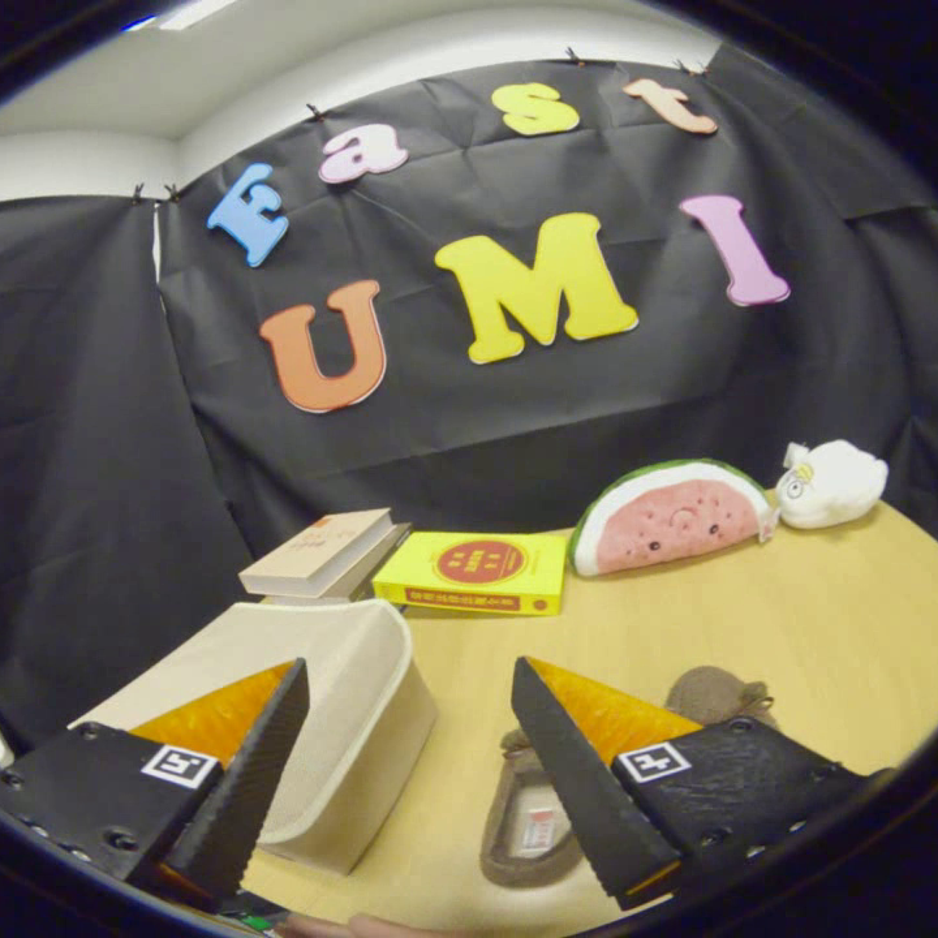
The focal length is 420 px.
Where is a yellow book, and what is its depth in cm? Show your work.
Position in the image: (447, 571)
Edges: (379, 571), (563, 575)
Size in the image = sqrt((563 - 379)^2 + (575 - 571)^2) = 184 px
Real size: about 25.5 cm
Distance from the camera = focal length * real size / size in the image = 420 * 25.5 / 184 = 58.2 cm
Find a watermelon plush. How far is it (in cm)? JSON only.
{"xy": [685, 506], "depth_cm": 48.2}
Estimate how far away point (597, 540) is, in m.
0.539
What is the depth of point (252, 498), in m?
1.116
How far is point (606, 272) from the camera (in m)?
0.701
